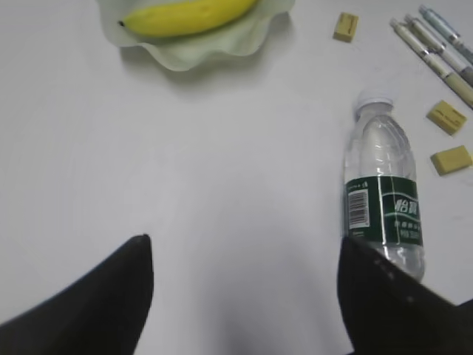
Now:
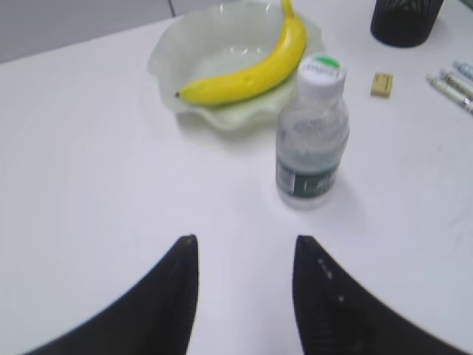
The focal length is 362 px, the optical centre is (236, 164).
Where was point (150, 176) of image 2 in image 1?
[91, 118]
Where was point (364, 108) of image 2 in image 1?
[325, 52]
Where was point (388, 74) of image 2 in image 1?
[353, 14]
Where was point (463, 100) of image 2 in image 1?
[423, 50]
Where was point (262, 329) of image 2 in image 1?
[210, 279]
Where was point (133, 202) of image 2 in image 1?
[72, 147]
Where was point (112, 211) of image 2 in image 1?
[48, 157]
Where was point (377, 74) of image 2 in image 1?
[342, 14]
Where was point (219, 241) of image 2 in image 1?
[168, 192]
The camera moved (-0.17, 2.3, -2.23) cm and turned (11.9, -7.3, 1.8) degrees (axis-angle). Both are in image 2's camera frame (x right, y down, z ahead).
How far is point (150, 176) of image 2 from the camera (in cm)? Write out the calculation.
Match in image 1: (91, 118)
Lens distortion: small
Without the rotation = (91, 118) rotated by (-11.9, 7.3, -1.8) degrees = (143, 198)
Disparity in y = 198 − 176 = 22 px
Pixels from centre = 198 − 164 = 34 px
Depth = (focal length × move down − pixels from centre × move ahead) ÷ disparity = (362 × 2.3 − 34 × (-2.23)) ÷ 22 = (832.6 − (-75.82)) ÷ 22 = 908.42 ÷ 22 = 41.3 cm
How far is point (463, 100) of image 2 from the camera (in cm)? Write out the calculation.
Match in image 1: (423, 50)
Lens distortion: small
Without the rotation = (423, 50) rotated by (-11.9, 7.3, -1.8) degrees = (473, 117)
Disparity in y = 117 − 100 = 17 px
Pixels from centre = 117 − 164 = -47 px
Depth = (focal length × move down − pixels from centre × move ahead) ÷ disparity = (362 × 2.3 − (-47) × (-2.23)) ÷ 17 = (832.6 − 104.81) ÷ 17 = 727.79 ÷ 17 = 42.8 cm
